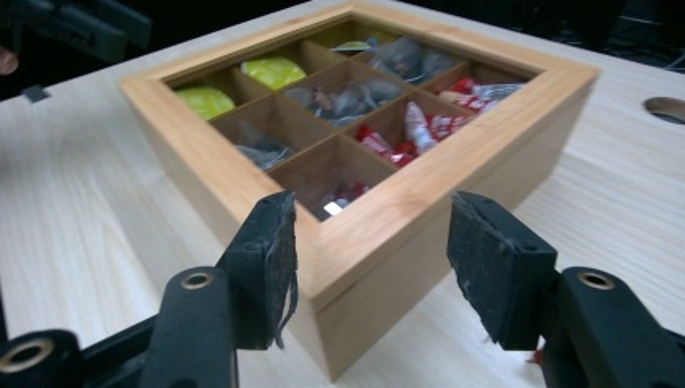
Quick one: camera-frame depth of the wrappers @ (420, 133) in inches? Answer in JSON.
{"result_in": 7.9}
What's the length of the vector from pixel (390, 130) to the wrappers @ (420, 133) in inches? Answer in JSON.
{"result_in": 1.5}
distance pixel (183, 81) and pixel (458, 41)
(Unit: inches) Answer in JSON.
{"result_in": 8.4}
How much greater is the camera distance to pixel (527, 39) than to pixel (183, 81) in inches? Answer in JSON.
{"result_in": 8.0}
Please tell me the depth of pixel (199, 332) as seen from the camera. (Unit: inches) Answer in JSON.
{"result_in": 2.1}
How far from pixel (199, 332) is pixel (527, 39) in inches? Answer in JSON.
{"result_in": 21.2}
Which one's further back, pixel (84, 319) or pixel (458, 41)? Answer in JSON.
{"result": "pixel (458, 41)"}
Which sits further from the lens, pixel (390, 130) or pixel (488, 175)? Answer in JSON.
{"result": "pixel (390, 130)"}
